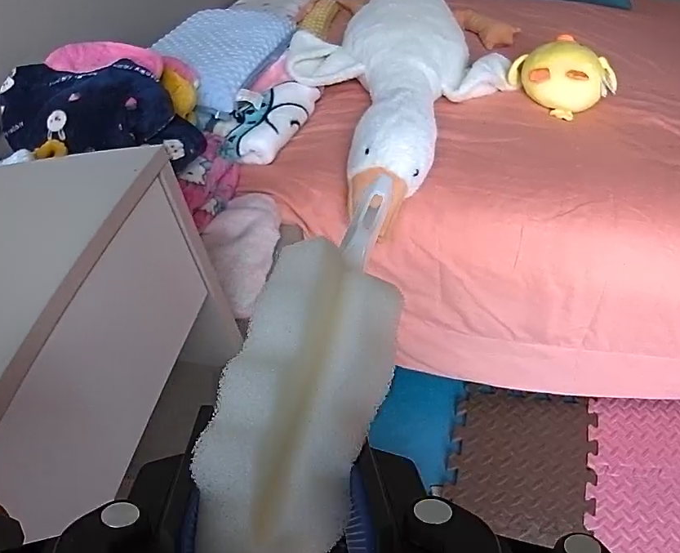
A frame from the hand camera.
**Which is farther out, point 665,286 or point 200,336?**
Point 665,286.

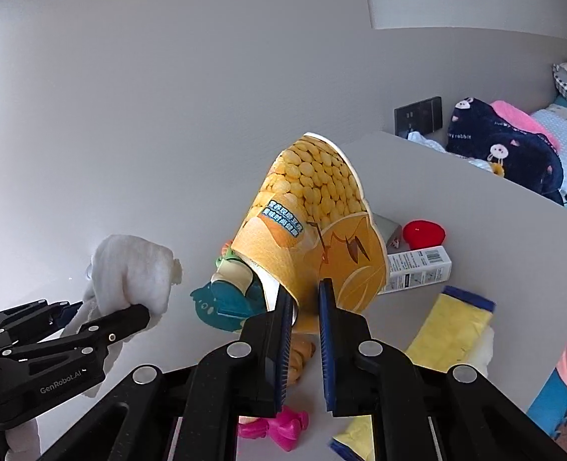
**Which is farther out, point 477,205 or point 370,99?**
Point 370,99.

